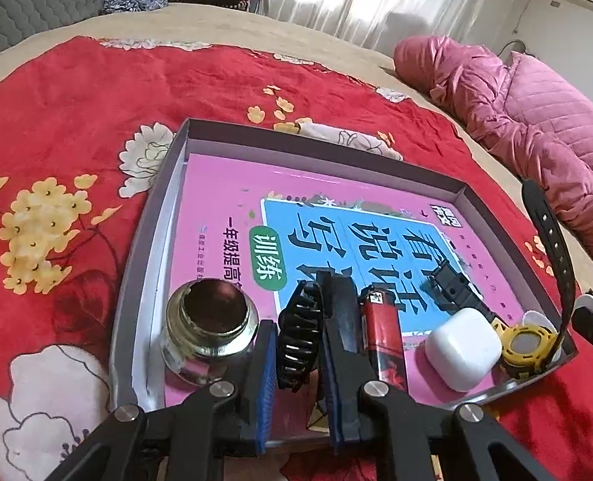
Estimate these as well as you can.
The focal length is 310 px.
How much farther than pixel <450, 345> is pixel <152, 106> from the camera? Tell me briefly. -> About 0.120 metres.
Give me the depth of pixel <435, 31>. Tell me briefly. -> 2.285 metres from the camera.
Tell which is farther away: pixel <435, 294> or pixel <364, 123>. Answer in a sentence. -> Pixel <364, 123>, it's more distant.
